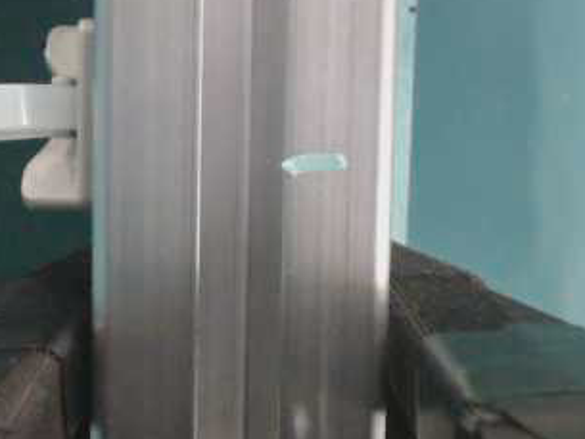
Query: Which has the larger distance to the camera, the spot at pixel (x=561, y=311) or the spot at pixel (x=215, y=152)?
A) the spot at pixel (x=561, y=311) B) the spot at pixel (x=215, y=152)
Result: A
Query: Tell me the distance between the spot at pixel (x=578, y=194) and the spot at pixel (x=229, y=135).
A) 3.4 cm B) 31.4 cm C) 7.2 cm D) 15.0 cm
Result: C
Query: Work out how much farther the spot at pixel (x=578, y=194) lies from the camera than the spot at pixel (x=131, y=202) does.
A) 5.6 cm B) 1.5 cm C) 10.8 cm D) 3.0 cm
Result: A
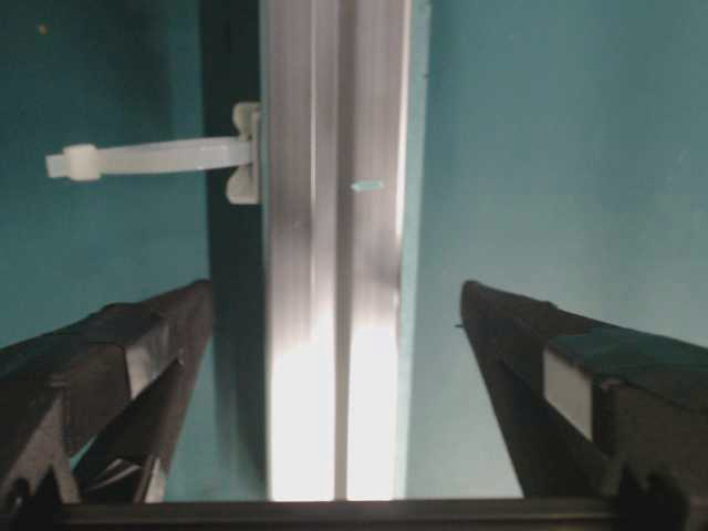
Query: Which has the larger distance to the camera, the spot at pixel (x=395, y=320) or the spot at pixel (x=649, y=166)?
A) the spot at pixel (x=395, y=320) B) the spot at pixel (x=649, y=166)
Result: B
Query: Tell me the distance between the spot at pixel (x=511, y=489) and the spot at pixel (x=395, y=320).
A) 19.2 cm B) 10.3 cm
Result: B
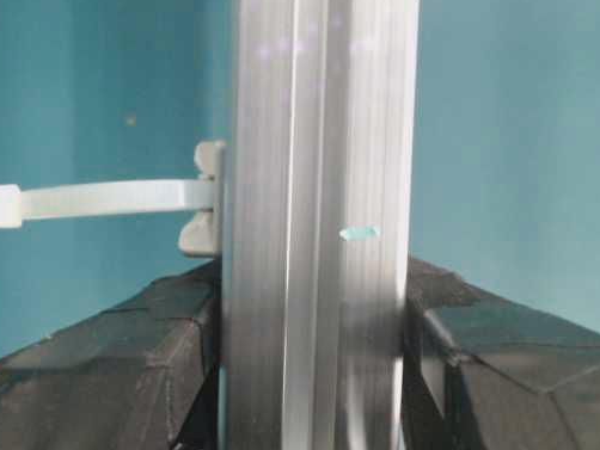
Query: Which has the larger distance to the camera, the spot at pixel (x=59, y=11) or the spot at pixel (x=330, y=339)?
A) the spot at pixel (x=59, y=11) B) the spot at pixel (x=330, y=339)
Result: A
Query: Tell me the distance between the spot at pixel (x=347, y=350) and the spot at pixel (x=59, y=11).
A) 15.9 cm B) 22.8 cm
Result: B
